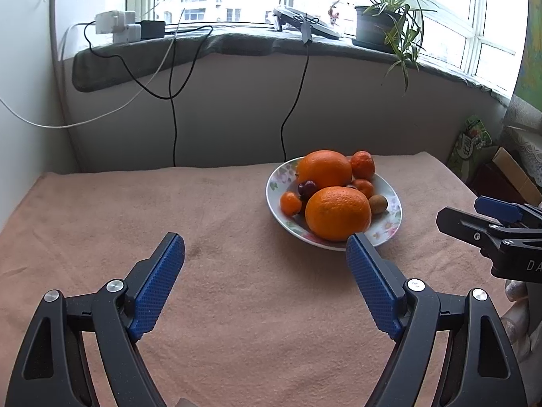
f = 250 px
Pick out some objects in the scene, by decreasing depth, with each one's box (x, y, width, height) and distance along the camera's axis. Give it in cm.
- green plastic bag: [447, 115, 48, 69], 62.7 cm
- black power adapter: [139, 20, 27, 20], 41.4 cm
- white power adapter: [95, 10, 46, 33], 36.5 cm
- large orange fruit: [296, 150, 56, 39], 29.8 cm
- dark purple plum: [298, 180, 20, 20], 28.5 cm
- floral plate: [266, 157, 136, 94], 26.9 cm
- large orange fruit: [305, 186, 66, 55], 22.8 cm

